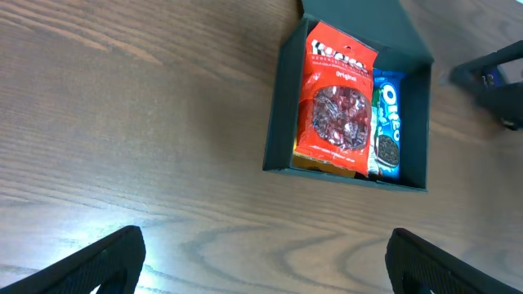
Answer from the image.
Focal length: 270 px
### How far do I shift left or right to line up with the blue packet? Reply in plain English.
For the fingers to line up with the blue packet, the hand should shift 186 mm to the right.

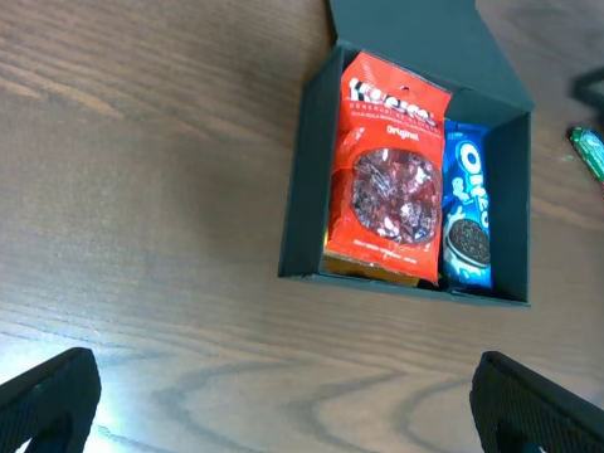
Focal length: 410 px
### How far do I shift left or right to line up with the blue packet at pixel column 464, row 203? Reply in plain English.
For the fingers to line up with the blue packet at pixel column 464, row 203, the hand should shift 169 mm to the right.

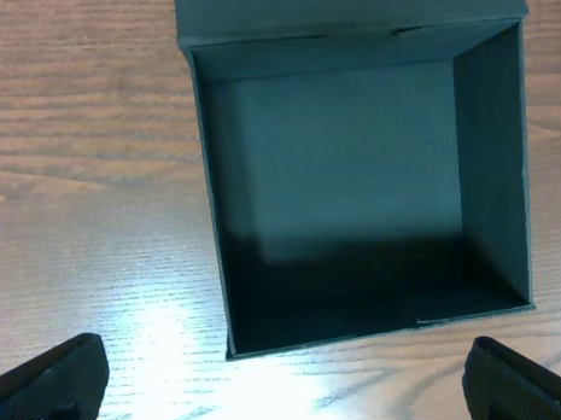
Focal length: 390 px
### How far do I shift left or right to line up with the box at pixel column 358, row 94? Reply in plain English.
For the fingers to line up with the box, the hand should shift 58 mm to the right.

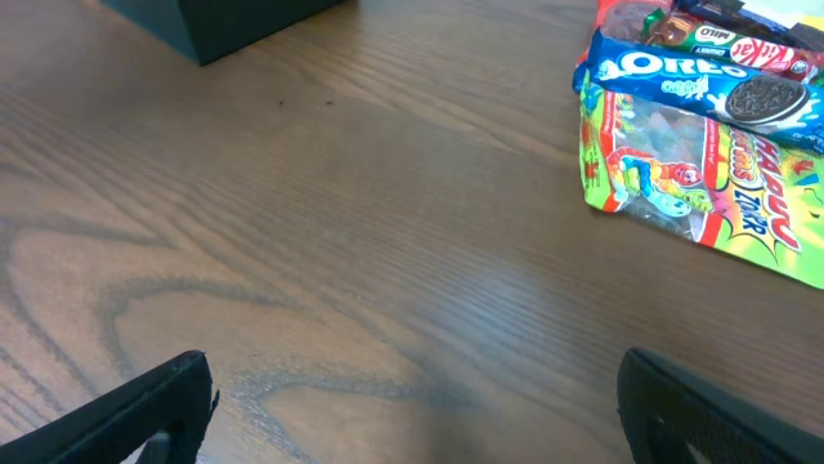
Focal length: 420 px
### How far do I shift left or right to line up with the Oreo pack at pixel column 753, row 101? Reply in plain English.
For the fingers to line up with the Oreo pack at pixel column 753, row 101, the hand should shift 249 mm to the right.

